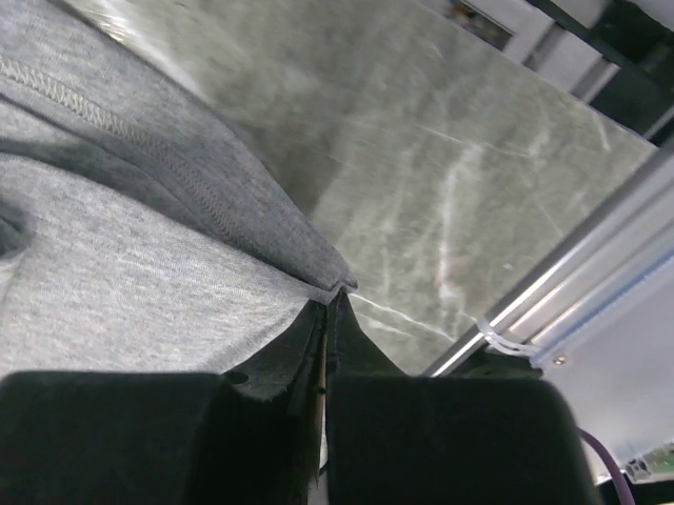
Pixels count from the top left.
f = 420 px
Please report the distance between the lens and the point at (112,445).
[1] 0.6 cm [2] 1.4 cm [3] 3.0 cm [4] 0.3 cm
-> 3
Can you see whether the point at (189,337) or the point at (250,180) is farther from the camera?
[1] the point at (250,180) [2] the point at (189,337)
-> 2
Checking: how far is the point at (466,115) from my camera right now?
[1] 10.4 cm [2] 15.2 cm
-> 2
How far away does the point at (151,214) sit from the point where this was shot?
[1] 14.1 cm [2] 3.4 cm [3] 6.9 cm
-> 1
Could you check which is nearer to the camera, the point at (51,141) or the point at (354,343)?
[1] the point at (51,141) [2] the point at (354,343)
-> 2
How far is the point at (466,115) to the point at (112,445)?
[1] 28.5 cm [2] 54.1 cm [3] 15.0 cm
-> 3
